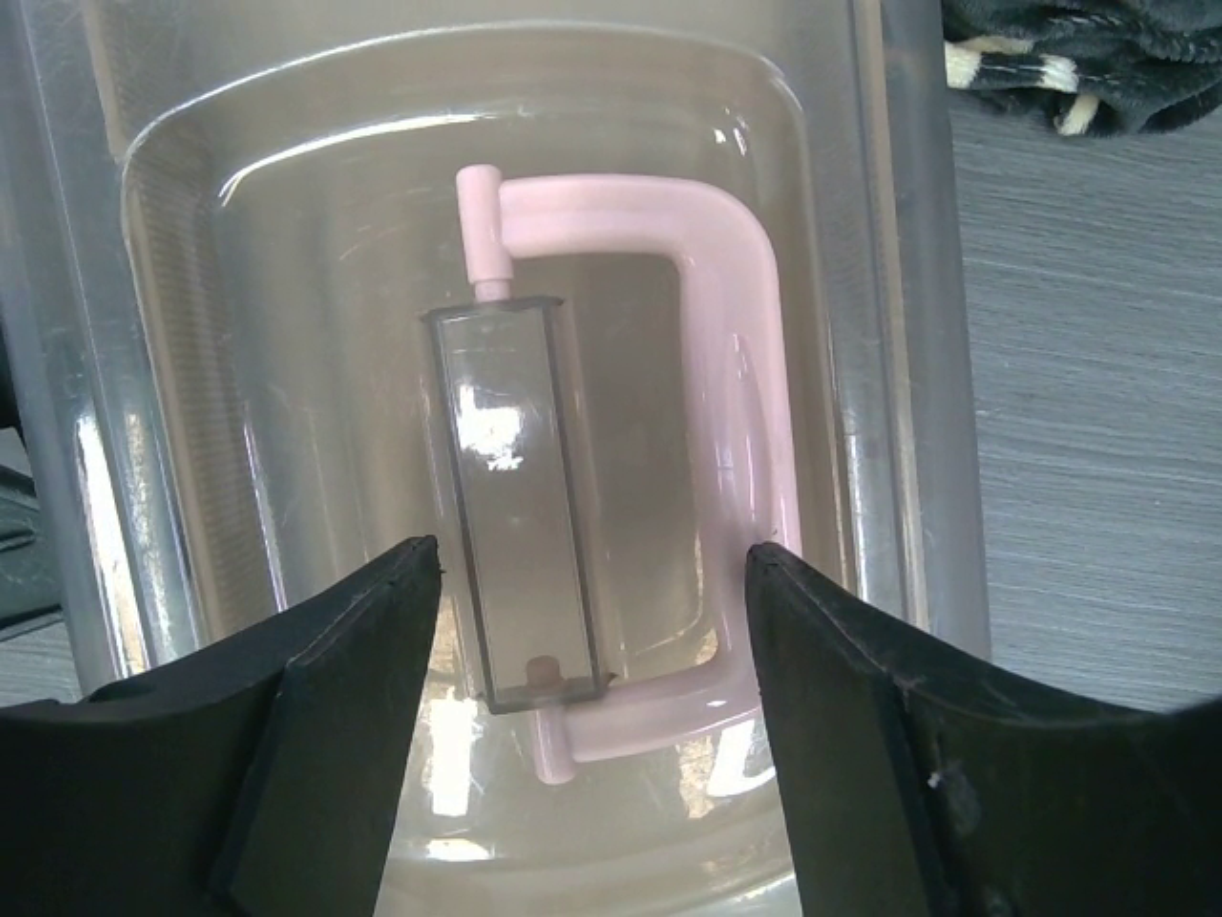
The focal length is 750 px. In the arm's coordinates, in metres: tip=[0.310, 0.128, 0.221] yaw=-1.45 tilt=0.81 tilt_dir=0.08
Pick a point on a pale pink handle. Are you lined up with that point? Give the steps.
Pale pink handle: pixel (566, 214)
Where the gripper would land if lowered vertically: (589, 556)
Gap right in the image ≈ -0.004 m
Gap up in the image ≈ 0.065 m
Image right, in the arm's axes = (cos(yaw), sin(yaw)) = (cos(-1.45), sin(-1.45)) = (0.121, -0.993)
Image up, in the arm's axes = (-sin(yaw), cos(yaw)) = (0.993, 0.121)
Move = gap right · image right + gap up · image up = -0.004 · (0.121, -0.993) + 0.065 · (0.993, 0.121) = (0.064, 0.012) m
Goal = tip + move = (0.310, 0.128) + (0.064, 0.012) = (0.374, 0.140) m
Length of the move = √(0.064² + 0.012²) = 0.065 m
Lined up (within 0.02 m)? 0.065 ≥ 0.02, so no
